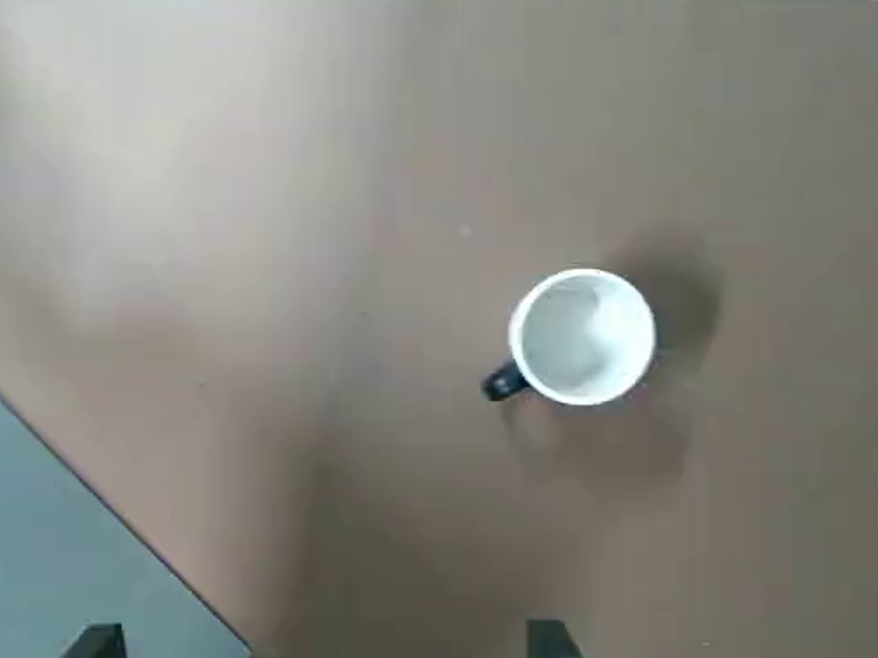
[request] What's the vertical misalignment between the gripper heading and the white mug at (581, 335), seen in the wrist cam?
[a] down 0.05 metres
[b] up 0.05 metres
[reply] [b]
[request] Horizontally speaking, is the white mug at (581, 335) right of the tool tip?
[a] No
[b] Yes
[reply] [b]
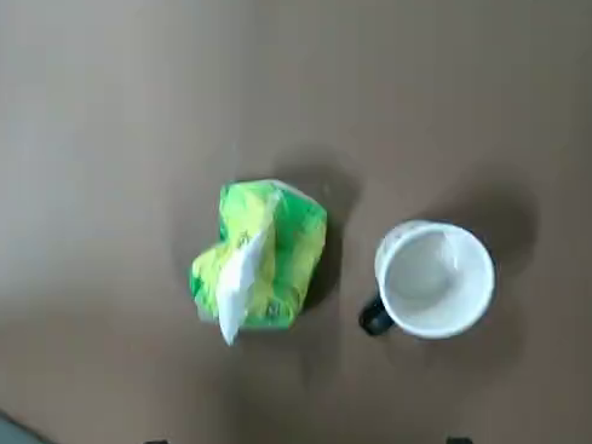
[request] What's the vertical misalignment between the gripper heading and the yellow-green soft tissue packet at (260, 255), seen in the wrist cam?
[a] down 0.05 metres
[b] up 0.05 metres
[reply] [b]
[request] Horizontally speaking, is the white cylindrical mug at (434, 280) right of the tool tip?
[a] Yes
[b] No
[reply] [a]
